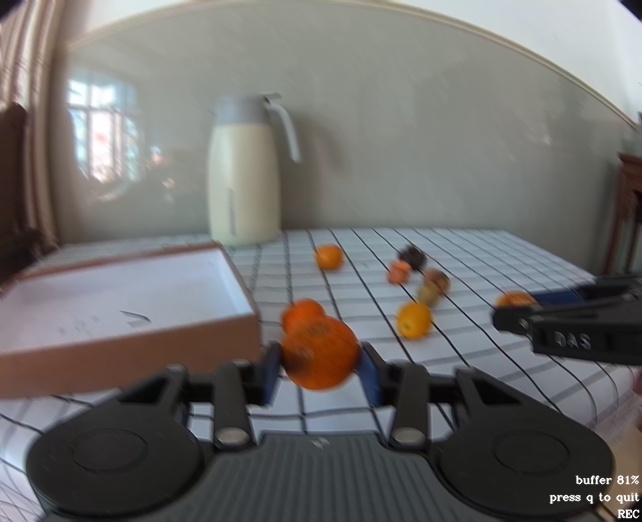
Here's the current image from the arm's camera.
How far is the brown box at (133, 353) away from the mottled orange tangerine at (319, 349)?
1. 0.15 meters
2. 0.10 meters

1.

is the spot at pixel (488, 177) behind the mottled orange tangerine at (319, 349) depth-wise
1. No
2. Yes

2.

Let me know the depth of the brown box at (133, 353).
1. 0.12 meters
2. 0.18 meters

2.

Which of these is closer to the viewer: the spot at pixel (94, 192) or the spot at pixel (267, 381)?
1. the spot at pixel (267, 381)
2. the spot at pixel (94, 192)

1.

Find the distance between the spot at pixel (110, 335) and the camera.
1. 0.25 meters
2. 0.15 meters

1.

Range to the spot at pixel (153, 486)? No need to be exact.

0.04 meters

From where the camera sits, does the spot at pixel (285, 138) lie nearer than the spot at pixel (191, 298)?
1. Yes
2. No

2.

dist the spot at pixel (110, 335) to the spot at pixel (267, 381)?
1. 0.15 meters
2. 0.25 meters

2.

